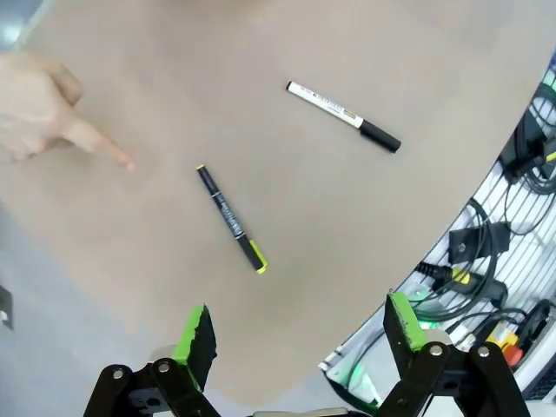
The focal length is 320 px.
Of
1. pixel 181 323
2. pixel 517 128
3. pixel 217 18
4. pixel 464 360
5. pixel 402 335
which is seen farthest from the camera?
pixel 517 128

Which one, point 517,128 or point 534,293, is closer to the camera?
point 517,128

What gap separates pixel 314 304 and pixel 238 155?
0.623 feet

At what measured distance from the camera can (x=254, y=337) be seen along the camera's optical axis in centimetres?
36.1

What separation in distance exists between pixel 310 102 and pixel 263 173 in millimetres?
91

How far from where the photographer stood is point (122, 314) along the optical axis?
13.84 inches

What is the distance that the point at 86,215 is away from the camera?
12.96 inches

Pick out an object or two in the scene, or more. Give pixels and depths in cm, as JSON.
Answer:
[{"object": "pen", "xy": [232, 218], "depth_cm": 32.9}]

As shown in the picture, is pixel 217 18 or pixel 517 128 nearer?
pixel 217 18

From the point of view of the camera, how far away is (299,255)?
345 mm

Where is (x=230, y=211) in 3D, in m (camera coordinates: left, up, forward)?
(0.049, 0.000, 0.333)

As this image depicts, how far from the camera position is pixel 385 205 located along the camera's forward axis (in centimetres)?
33.9

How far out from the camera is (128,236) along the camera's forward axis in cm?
33.5

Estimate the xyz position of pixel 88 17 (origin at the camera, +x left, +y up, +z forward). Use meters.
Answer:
(0.235, 0.242, 0.287)

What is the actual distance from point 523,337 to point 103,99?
90.7cm

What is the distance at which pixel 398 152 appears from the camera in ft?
1.081

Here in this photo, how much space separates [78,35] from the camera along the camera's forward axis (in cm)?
29.1

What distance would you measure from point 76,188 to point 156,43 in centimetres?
19.4
